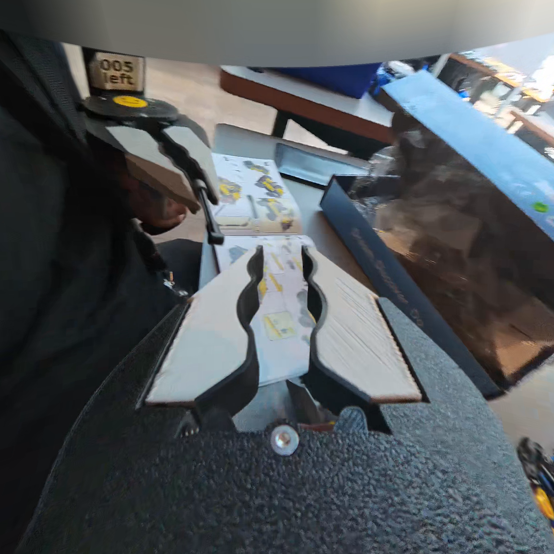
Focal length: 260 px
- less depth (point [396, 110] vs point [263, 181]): Point [396, 110].
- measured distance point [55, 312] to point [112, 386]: 15.4 cm.
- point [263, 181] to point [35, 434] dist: 37.0 cm.
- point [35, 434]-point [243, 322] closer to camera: Point [243, 322].
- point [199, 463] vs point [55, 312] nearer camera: Point [199, 463].
